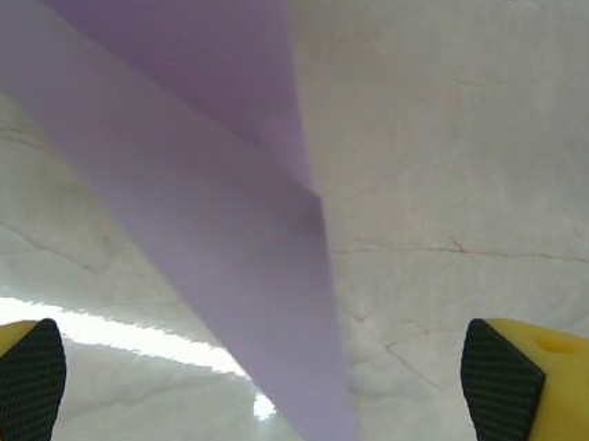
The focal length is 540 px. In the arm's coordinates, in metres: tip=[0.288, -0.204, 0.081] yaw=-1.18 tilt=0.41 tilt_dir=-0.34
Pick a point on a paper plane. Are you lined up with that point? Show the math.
Paper plane: pixel (168, 128)
Going straight down, the gripper lands at: (197, 236)
Error right in the image ~ -0.008 m
Error up in the image ~ 0.031 m
Image right, in the arm's axes = (cos(yaw), sin(yaw)) = (cos(-1.18), sin(-1.18)) = (0.381, -0.925)
Image up, in the arm's axes = (-sin(yaw), cos(yaw)) = (0.925, 0.381)
Move = error right * image right + error up * image up = -0.008 * (0.381, -0.925) + 0.031 * (0.925, 0.381) = (0.026, 0.019) m
Goal = tip + move = (0.288, -0.204) + (0.026, 0.019) = (0.314, -0.185) m
Length of the move = sqrt(0.026**2 + 0.019**2) = 0.032 m
Lined up (within 0.02 m)? 0.032 >= 0.02, so no
